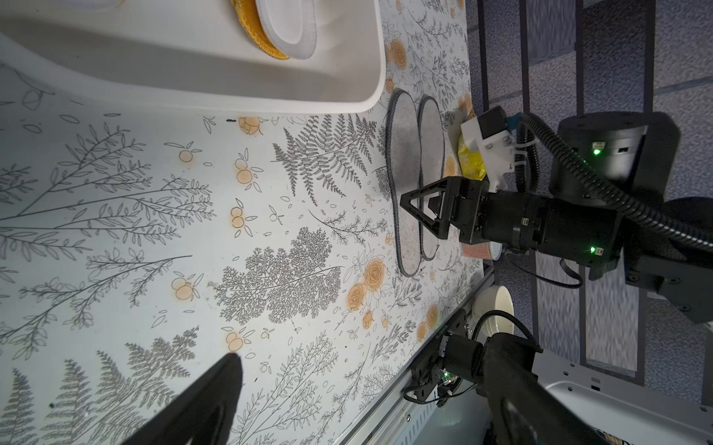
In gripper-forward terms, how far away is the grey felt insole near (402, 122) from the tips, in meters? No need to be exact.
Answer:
0.33 m.
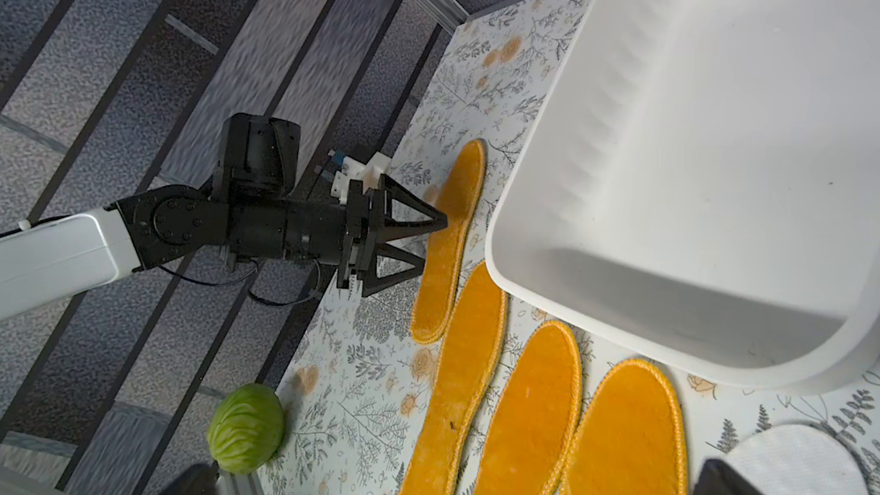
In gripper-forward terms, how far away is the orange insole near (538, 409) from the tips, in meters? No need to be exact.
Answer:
0.19 m.
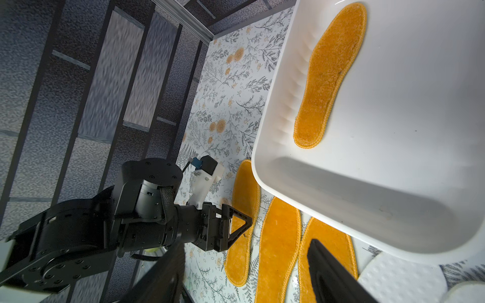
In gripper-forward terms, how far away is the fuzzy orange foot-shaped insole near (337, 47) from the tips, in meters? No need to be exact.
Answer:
0.27 m.
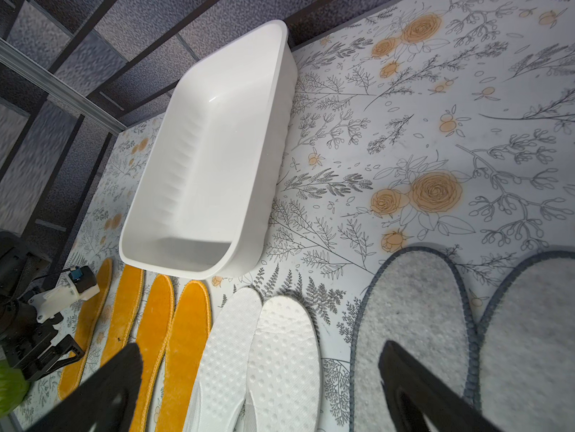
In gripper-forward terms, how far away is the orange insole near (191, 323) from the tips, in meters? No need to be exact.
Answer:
0.17 m.
